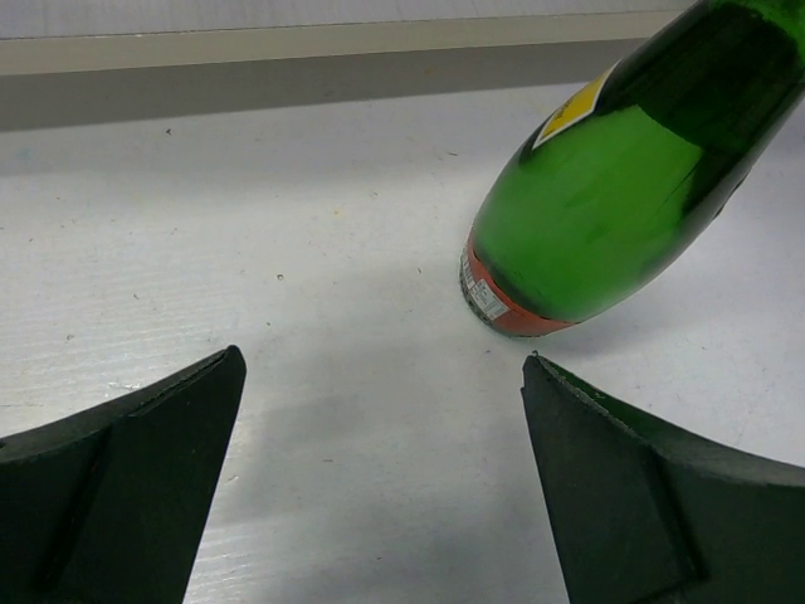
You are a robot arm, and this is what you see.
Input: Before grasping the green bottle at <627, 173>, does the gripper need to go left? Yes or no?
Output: no
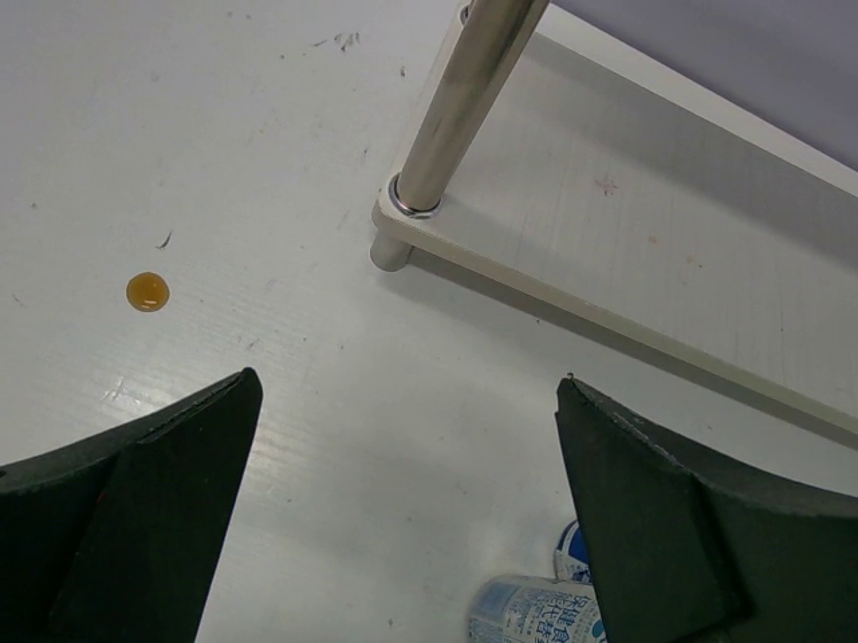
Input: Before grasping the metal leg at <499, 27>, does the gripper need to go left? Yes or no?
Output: no
